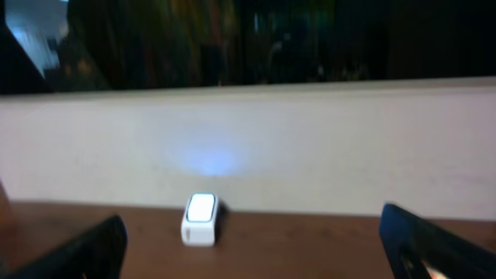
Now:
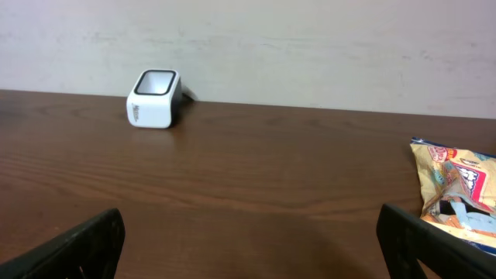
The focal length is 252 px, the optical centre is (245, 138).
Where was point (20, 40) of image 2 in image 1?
[99, 169]
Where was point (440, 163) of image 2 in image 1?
out of view
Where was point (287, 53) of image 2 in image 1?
[300, 177]
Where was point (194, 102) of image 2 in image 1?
[229, 213]
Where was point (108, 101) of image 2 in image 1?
[162, 215]
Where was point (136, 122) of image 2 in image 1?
[187, 242]
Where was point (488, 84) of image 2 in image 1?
[467, 194]
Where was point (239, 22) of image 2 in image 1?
[262, 158]
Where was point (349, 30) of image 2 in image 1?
[347, 161]
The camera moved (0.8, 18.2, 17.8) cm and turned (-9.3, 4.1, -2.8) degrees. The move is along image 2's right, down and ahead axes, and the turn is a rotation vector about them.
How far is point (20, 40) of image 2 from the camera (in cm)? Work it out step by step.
Match in image 1: (99, 169)
Lens distortion: small
Corrected for the turn = (99, 169) rotated by (9.3, -4.1, 2.8) degrees = (74, 121)
Disparity in y = 121 - 40 = 81 px
Pixels from centre = 121 - 138 = -17 px
Depth = (focal length · move down - pixels from centre · move ahead) / disparity = (252 · 18.2 - (-17) · 17.8) / 81 = (4586.4 - (-302.6)) / 81 = 4889 / 81 = 60.4 cm
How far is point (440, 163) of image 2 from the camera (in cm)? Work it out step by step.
Match in image 1: out of view, so can't triangulate
Depth ≈ 36.5 cm
